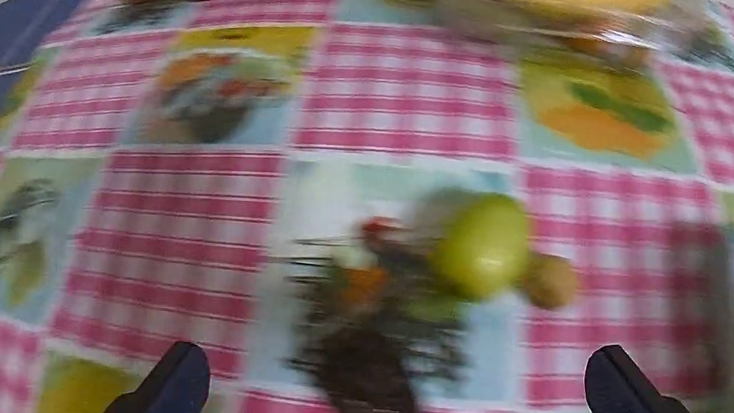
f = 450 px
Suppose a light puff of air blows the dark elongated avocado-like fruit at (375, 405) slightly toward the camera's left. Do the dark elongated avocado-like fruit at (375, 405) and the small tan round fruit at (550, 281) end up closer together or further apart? Further apart
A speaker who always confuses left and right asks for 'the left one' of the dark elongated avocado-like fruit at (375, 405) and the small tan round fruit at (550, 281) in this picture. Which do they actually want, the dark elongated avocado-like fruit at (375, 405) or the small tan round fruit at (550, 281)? The small tan round fruit
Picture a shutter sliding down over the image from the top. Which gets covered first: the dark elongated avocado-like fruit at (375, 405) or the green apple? The green apple
